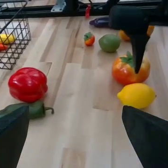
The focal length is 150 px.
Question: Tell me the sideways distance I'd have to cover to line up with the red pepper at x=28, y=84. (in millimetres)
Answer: 84 left

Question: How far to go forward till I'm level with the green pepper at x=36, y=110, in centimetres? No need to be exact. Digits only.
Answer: 18

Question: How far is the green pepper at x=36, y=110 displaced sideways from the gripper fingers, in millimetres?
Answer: 66 left

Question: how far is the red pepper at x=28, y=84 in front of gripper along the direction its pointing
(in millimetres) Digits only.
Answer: 206

